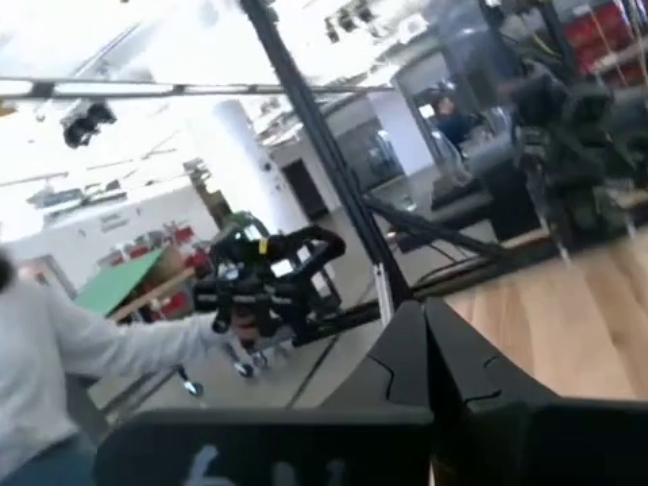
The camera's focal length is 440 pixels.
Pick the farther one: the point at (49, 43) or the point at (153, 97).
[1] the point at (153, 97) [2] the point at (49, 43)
1
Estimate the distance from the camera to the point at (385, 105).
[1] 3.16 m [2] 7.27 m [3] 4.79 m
3
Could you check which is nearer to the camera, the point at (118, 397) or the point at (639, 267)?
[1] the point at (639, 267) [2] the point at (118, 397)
1
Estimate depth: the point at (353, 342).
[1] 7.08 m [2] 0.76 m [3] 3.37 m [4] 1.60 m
3
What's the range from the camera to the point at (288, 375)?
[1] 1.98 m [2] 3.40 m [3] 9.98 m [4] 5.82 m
2
